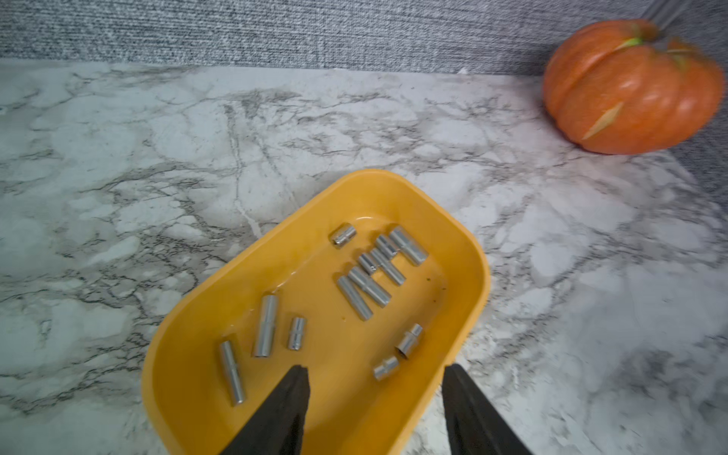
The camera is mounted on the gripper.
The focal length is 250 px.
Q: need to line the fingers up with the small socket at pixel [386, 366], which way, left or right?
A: Right.
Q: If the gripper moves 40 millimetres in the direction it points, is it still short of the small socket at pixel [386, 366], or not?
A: Yes.
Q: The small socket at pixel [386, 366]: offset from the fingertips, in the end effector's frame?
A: 13 millimetres right, 110 millimetres down, 85 millimetres forward.
